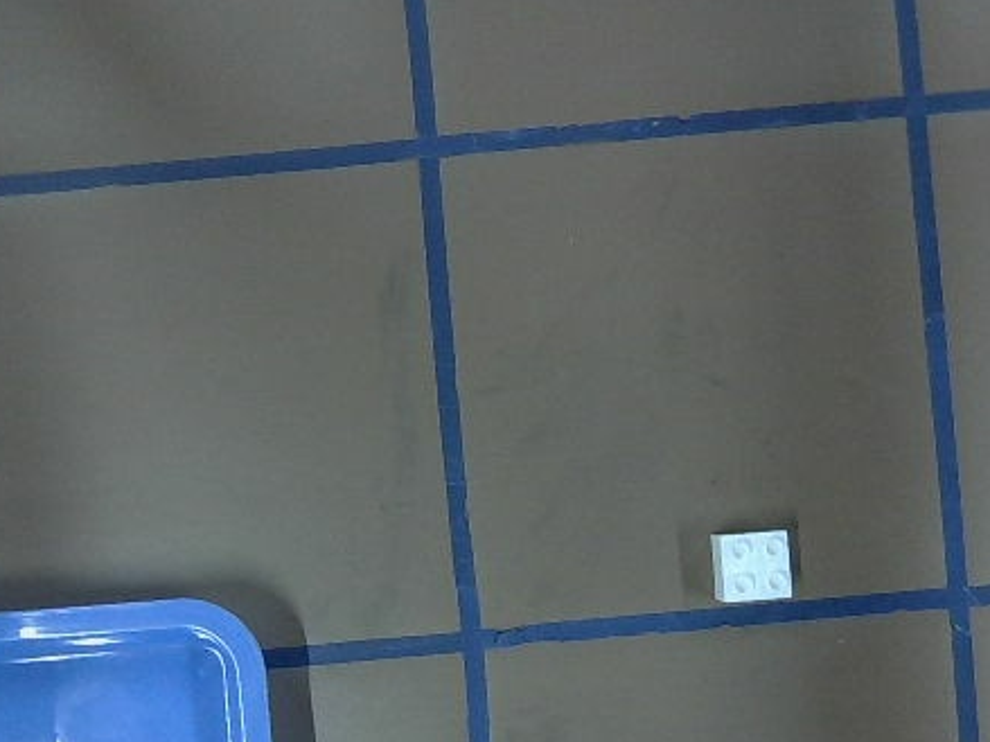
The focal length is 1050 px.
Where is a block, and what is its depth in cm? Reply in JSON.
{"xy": [752, 560], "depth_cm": 49.4}
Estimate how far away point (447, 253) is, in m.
0.509
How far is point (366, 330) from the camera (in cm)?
50.9
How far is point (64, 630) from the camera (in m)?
0.477
